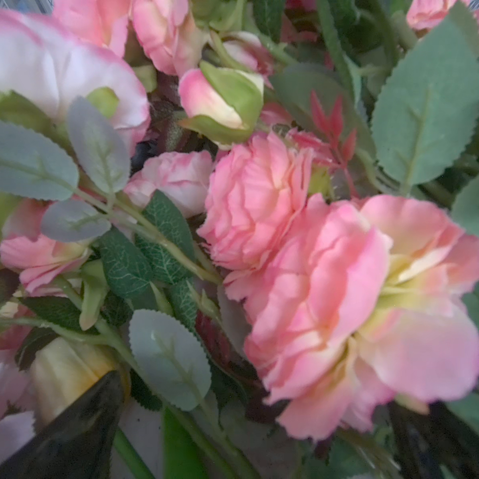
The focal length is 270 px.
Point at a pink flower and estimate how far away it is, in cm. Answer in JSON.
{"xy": [176, 173], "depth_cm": 11.9}
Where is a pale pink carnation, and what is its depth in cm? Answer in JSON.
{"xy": [261, 177], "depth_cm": 9.0}
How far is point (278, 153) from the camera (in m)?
0.092
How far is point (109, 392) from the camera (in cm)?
8.8
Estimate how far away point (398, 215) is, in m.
0.078
